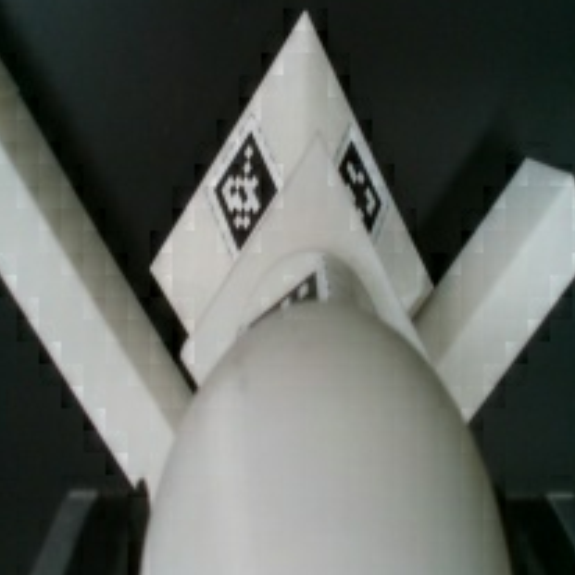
Compare the depth of the point at <565, 248> and the point at <473, 212>. Which is farther? Format: JSON
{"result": "point at <473, 212>"}

what is distance of the point at <26, 381> to the camera
Use cm. Format: JSON
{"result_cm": 19.5}

How far into the scene is the point at <406, 131>, counting from the camera? Use cm. Format: JSON
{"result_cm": 18.9}

Now find how far the point at <551, 112> is from the point at <26, 381>. Use cm. Format: JSON
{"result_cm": 24.0}

